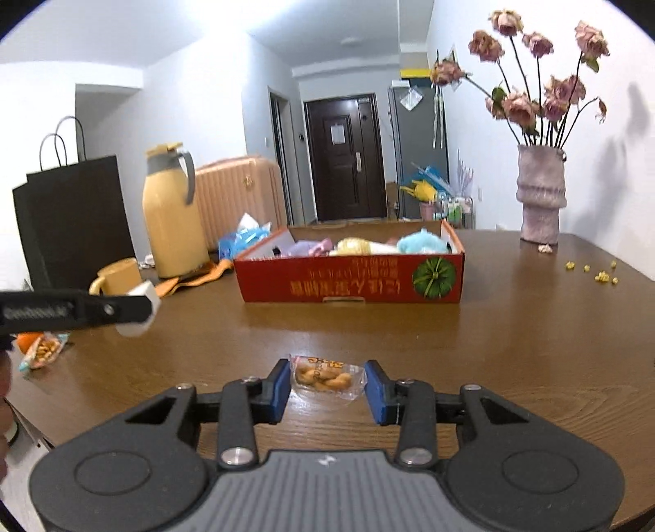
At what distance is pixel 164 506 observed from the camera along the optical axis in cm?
3.7

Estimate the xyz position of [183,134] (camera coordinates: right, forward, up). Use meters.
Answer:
(-1.587, 2.690, 1.751)

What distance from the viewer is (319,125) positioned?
4456mm

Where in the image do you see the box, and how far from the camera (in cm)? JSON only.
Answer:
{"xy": [352, 278], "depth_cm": 40.7}

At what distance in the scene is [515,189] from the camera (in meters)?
1.198

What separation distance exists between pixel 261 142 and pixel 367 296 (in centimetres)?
324.1

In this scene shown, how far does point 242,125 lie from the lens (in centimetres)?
258.6

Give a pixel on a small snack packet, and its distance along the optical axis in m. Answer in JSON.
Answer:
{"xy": [326, 375], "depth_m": 0.133}

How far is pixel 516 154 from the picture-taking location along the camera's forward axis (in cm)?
110.7

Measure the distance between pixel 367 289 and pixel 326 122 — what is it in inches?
192.63

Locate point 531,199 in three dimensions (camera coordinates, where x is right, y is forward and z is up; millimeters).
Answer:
(477, 577, 227)

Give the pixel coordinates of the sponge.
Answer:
(151, 294)

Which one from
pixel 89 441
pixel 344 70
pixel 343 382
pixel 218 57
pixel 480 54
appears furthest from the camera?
pixel 344 70

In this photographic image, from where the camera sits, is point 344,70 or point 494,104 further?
point 344,70

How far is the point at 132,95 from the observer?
255.5 cm

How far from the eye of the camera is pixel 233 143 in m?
2.672

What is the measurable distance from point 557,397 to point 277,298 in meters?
0.383

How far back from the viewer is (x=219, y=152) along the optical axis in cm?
272.9

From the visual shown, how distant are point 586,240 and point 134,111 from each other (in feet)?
13.986

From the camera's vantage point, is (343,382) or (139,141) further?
(139,141)
